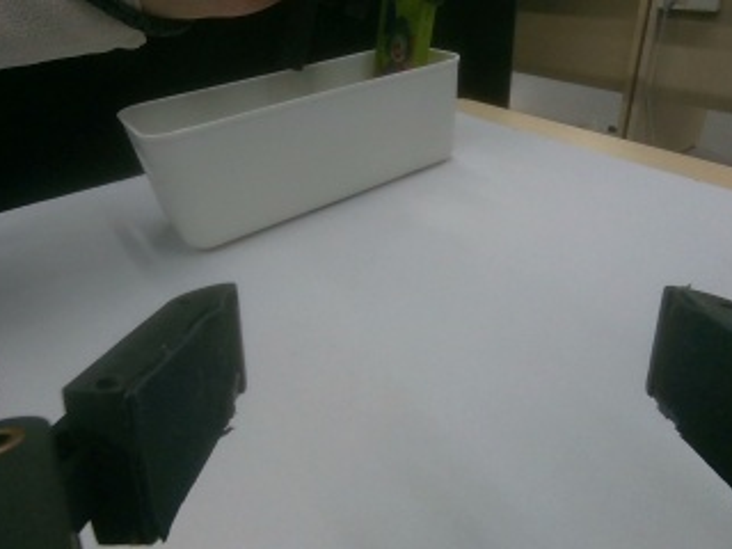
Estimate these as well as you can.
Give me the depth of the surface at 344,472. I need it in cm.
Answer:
21.8 centimetres
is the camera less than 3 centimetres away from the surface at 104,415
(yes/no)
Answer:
No
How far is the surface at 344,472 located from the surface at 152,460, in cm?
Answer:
16.5 centimetres
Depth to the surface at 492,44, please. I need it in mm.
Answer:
1216 millimetres
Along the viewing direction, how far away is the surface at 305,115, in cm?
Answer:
37.0 centimetres
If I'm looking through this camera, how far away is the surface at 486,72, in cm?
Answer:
125.0 centimetres
